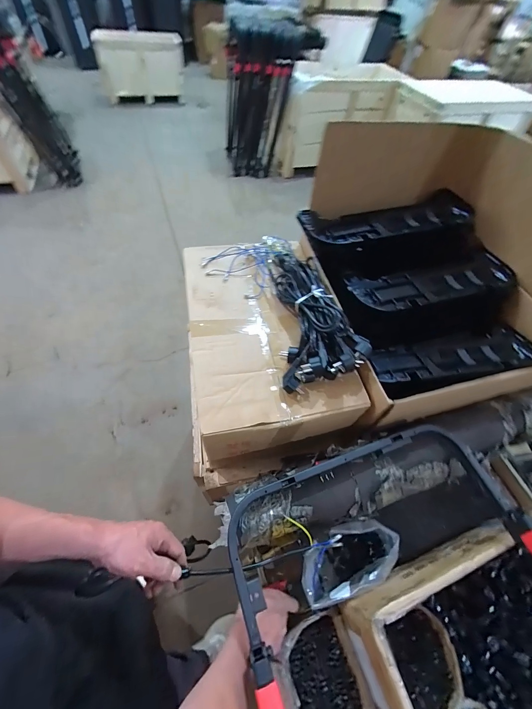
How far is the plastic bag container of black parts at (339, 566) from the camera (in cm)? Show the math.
Opposite edges: (301, 580), (399, 540)
Actual span ≈ 22.1 cm
Apparent span = √((399 - 301)² + (580 - 540)²) = 106 px
Focal length ≈ 280 px
Depth = focal length · actual span / apparent span = 280 · 22.1 / 106 = 58.4 cm
